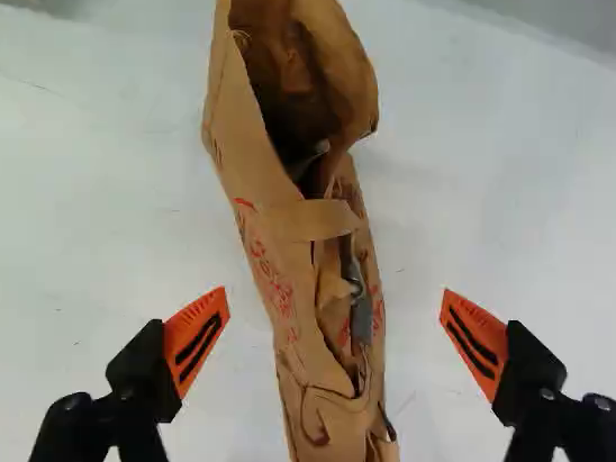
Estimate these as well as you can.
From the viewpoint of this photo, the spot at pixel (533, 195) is 394 mm away.
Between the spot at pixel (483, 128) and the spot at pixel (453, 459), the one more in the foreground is the spot at pixel (483, 128).
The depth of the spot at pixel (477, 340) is 127 mm.
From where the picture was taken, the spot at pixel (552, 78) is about 366 mm away.
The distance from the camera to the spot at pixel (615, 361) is 419 mm.
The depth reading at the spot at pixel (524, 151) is 386 mm.
